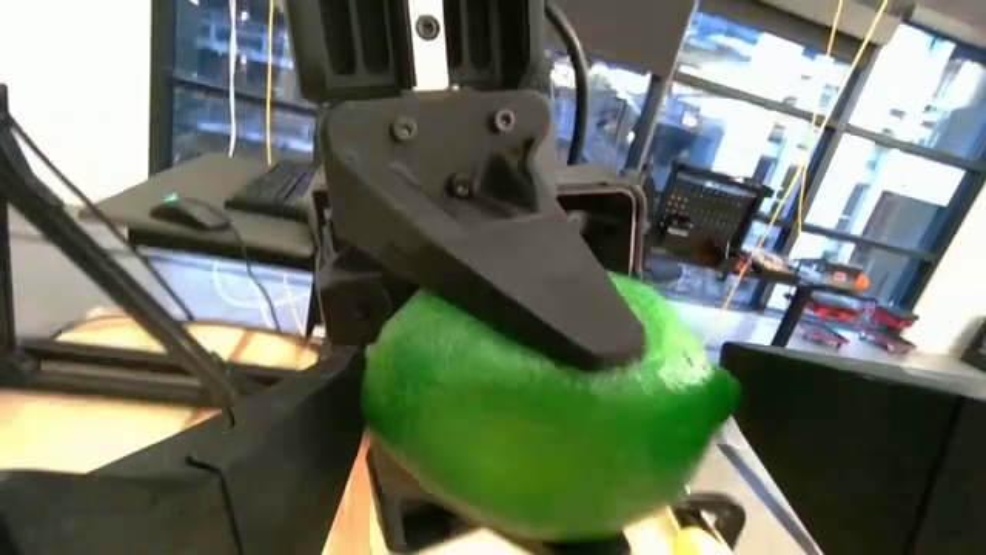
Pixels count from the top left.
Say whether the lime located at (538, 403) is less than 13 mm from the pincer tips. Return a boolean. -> false
